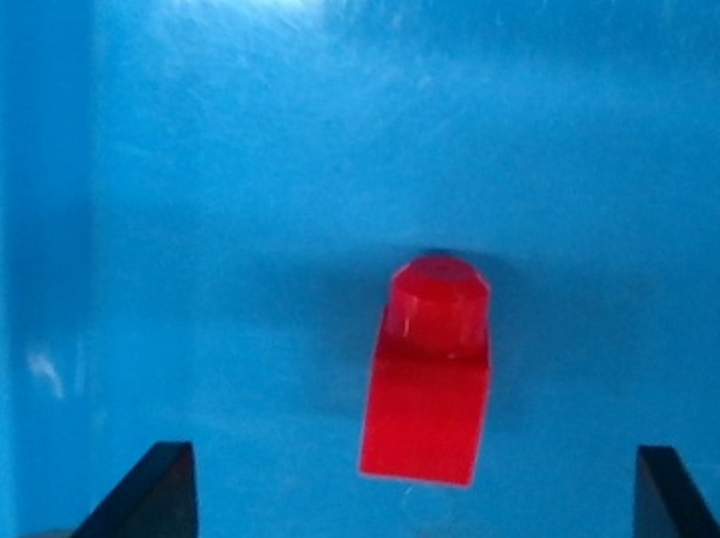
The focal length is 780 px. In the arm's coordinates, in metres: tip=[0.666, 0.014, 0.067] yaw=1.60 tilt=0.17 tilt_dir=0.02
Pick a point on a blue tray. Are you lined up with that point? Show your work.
Blue tray: pixel (272, 48)
Spot straight below the gripper: (422, 407)
Gap right in the picture ~ -0.038 m
Gap up in the picture ~ 0.090 m
Picture right, in the arm's axes = (cos(yaw), sin(yaw)) = (cos(1.60), sin(1.60)) = (-0.029, 1.000)
Picture up, in the arm's axes = (-sin(yaw), cos(yaw)) = (-1.000, -0.029)
Move = gap right * picture right + gap up * picture up = -0.038 * (-0.029, 1.000) + 0.090 * (-1.000, -0.029) = (-0.089, -0.041) m
Target = tip + move = (0.666, 0.014) + (-0.089, -0.041) = (0.577, -0.027) m
Distance to move = sqrt((-0.089)**2 + (-0.041)**2) = 0.098 m
Lined up (within 0.02 m)? 0.098 >= 0.02, so no
